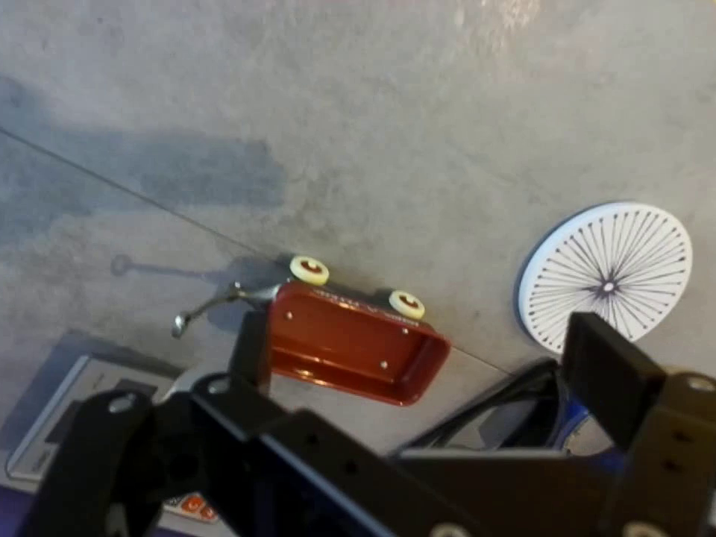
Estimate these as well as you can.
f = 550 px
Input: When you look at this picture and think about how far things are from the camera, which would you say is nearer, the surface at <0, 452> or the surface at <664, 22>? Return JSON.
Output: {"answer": "surface at <664, 22>"}
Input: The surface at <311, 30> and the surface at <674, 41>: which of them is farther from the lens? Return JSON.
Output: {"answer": "surface at <674, 41>"}
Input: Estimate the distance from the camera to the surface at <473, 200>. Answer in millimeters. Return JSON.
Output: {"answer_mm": 308}
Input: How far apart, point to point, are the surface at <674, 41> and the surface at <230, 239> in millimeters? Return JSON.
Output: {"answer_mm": 247}
